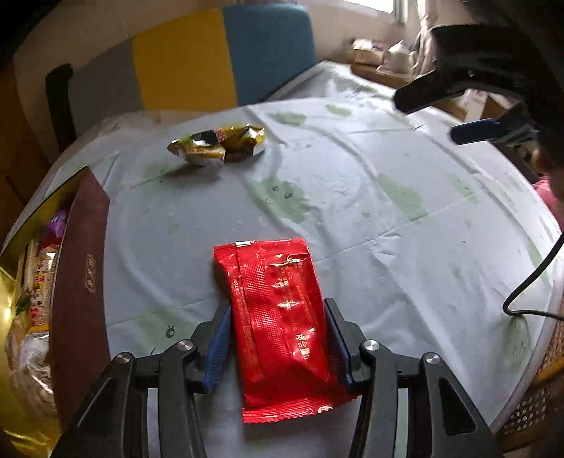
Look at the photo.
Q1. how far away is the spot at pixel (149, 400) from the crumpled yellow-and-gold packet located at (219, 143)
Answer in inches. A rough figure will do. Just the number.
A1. 10

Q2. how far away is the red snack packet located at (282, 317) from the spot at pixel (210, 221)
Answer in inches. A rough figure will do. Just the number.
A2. 4

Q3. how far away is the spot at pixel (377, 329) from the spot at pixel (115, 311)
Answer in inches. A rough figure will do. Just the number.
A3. 7

